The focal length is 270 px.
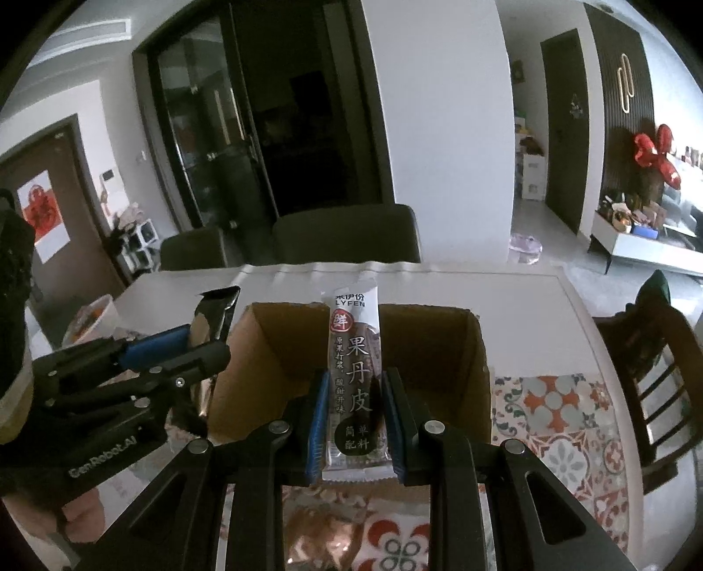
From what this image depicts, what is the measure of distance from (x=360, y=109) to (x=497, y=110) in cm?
65.7

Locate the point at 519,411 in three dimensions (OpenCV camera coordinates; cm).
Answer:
(20.7, 13.8, 27.8)

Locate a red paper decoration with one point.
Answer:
[42,215]

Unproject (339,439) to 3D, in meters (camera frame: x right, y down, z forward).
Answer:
(-0.007, 0.056, 0.100)

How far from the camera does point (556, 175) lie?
2.171m

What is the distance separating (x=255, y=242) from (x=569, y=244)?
2.628m

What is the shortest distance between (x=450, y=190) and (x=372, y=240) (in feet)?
2.527

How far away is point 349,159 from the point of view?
52.33 inches

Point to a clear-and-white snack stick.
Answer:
(355, 378)

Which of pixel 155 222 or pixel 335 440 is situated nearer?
pixel 335 440

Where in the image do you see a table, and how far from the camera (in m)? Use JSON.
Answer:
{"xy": [549, 290], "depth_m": 0.433}

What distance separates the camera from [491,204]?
3.723 ft

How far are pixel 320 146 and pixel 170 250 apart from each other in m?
0.968

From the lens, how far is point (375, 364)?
0.399 ft

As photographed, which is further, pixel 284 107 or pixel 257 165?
pixel 257 165

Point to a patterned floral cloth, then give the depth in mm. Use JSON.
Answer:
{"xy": [563, 417], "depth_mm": 249}

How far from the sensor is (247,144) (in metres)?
1.286

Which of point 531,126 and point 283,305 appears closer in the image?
point 283,305

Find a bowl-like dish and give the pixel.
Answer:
(90, 321)

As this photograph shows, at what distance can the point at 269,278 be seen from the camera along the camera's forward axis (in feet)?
2.061

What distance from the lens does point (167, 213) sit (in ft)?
5.129

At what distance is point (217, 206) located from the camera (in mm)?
1619
